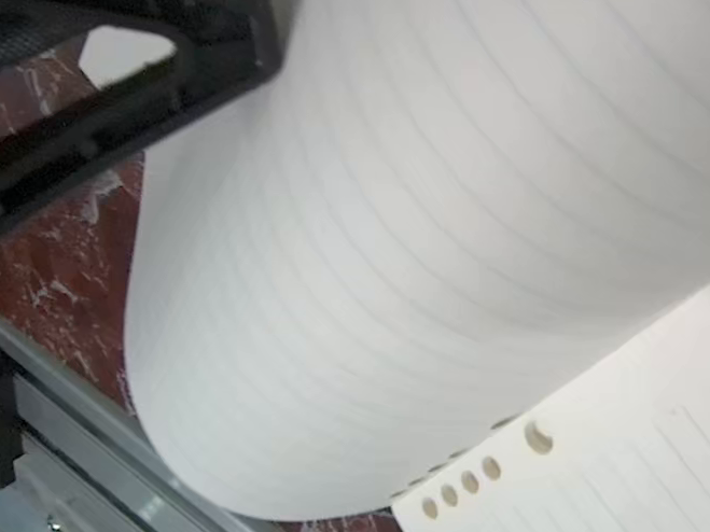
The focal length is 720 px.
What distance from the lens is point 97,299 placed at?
0.289 meters

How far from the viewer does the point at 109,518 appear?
344 mm

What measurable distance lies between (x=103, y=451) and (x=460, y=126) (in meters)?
0.267

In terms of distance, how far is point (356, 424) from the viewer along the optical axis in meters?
0.153

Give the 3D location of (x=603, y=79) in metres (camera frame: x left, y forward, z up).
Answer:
(-0.029, 0.080, 0.021)

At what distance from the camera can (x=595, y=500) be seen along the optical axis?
163 mm

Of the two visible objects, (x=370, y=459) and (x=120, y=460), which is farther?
(x=120, y=460)

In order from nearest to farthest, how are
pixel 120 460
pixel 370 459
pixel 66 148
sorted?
pixel 66 148
pixel 370 459
pixel 120 460

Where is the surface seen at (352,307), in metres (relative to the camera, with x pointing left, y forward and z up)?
(-0.001, 0.127, -0.006)

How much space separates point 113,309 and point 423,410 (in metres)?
0.166

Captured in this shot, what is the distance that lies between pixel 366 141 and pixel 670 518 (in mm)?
103

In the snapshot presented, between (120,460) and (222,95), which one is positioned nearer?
(222,95)

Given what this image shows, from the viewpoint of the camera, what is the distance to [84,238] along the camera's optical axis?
280 mm

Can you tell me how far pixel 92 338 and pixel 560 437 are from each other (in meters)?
0.196

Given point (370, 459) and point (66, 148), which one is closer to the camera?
point (66, 148)

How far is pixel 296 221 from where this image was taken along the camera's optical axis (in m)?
0.127

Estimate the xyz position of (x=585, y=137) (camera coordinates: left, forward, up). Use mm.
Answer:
(-29, 86, 15)

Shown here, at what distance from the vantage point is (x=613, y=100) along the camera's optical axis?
81 millimetres

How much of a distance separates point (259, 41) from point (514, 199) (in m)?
0.051

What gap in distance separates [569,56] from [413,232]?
0.038 meters

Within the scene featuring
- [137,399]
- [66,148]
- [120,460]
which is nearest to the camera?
[66,148]

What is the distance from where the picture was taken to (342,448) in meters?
0.162

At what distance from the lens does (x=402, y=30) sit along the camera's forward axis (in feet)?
0.321
